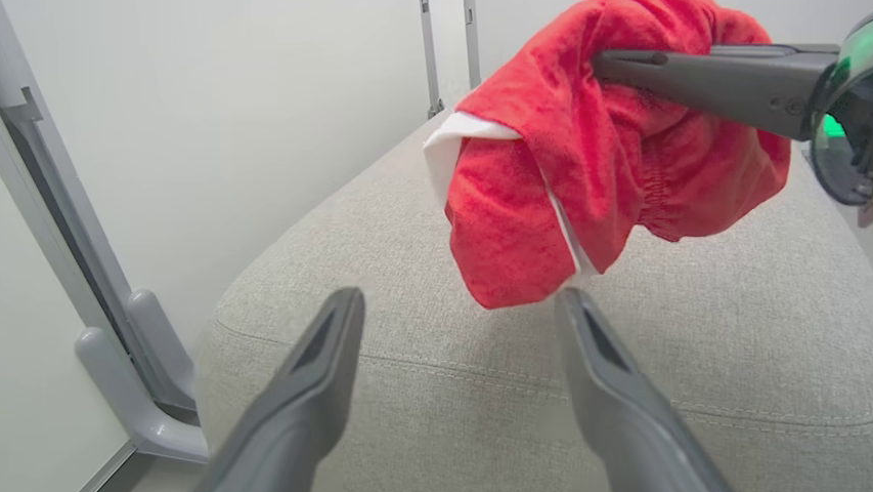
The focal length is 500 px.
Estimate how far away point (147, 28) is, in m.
0.614
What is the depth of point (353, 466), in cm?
36.2
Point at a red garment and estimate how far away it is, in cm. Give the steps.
Location: (658, 166)
Endpoints: (561, 15), (640, 223)
Apparent size = √((640 − 561)² + (223 − 15)²) = 222 px
Real size ≈ 8.8 cm
Depth = focal length × real size ÷ apparent size = 500 × 8.8 ÷ 222 = 19.8 cm
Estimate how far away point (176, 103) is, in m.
0.667
